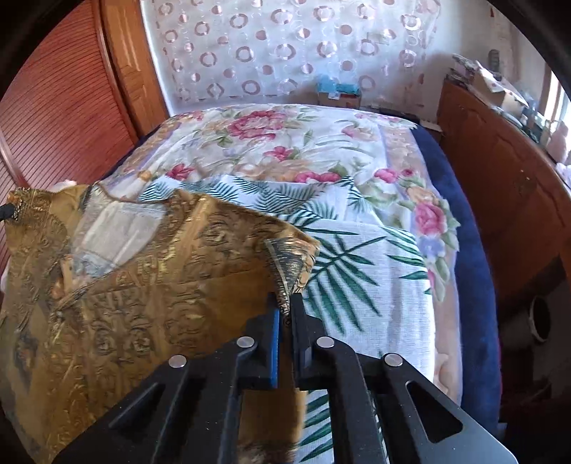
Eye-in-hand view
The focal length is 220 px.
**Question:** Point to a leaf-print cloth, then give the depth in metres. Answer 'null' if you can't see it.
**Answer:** (349,271), 0.145 m

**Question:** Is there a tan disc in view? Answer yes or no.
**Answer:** no

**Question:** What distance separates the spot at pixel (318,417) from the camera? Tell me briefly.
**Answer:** Roughly 0.101 m.

